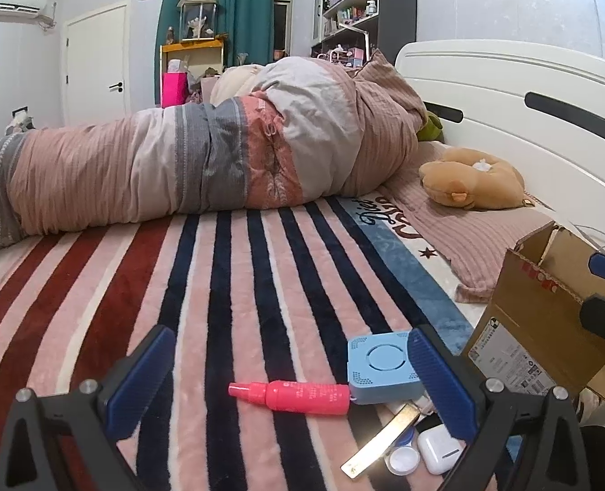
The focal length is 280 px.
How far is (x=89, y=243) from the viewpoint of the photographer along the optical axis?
453mm

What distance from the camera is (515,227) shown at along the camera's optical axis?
0.410 metres

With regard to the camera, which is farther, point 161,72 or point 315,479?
point 161,72

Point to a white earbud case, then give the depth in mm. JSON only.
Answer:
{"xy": [441, 450], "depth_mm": 182}

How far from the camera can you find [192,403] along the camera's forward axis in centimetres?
23.2

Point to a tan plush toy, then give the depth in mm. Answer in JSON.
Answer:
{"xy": [473, 183], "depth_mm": 486}

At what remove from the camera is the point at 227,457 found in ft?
0.616

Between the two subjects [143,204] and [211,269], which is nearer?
[211,269]

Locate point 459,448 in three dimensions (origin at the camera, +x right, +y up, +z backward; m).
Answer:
(0.155, -0.197, -0.180)

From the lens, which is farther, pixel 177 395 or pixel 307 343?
pixel 307 343

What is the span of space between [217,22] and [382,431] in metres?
3.077

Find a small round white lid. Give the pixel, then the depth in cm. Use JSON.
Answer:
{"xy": [401, 463], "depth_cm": 17.8}

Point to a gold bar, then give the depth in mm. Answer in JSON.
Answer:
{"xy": [380, 441], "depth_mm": 193}

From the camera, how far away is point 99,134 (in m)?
0.429

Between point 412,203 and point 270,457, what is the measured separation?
0.606 m

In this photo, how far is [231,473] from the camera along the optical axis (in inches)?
6.86

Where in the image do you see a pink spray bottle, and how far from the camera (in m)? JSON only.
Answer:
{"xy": [293, 397], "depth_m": 0.231}

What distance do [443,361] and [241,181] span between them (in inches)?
21.33

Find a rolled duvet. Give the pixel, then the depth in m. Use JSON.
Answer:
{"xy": [203, 168], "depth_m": 0.514}

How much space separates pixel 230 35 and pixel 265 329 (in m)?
2.891

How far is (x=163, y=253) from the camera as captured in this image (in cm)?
46.0

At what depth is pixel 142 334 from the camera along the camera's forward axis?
0.971ft

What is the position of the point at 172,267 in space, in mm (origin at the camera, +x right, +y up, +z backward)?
(-219, -37, -429)
